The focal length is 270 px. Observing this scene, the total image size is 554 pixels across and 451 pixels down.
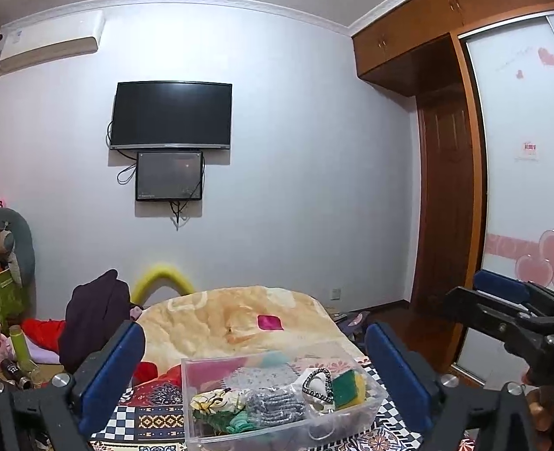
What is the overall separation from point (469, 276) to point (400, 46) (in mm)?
1583

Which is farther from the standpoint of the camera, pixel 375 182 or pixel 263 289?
pixel 375 182

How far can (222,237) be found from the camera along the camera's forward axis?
166.9 centimetres

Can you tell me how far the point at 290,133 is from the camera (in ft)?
5.858

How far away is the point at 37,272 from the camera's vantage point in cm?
119.4

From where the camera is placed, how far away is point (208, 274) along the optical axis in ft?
5.440

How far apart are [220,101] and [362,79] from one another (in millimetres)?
1286

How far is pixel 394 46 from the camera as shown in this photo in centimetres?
152.8

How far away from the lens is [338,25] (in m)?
1.826

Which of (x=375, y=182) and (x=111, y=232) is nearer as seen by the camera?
(x=111, y=232)

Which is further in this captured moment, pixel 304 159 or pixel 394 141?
pixel 394 141

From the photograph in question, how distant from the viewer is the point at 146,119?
53.62 inches

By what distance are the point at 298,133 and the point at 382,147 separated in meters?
0.807

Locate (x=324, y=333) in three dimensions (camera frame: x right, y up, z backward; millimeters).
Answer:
(167, -368, -865)

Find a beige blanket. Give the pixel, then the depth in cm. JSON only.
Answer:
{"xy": [221, 319], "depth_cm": 84.9}

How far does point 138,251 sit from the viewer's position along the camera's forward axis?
147.7 centimetres

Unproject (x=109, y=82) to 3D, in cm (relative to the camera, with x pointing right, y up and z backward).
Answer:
(-103.8, 94.7, -129.6)

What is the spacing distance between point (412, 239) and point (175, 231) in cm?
205.6
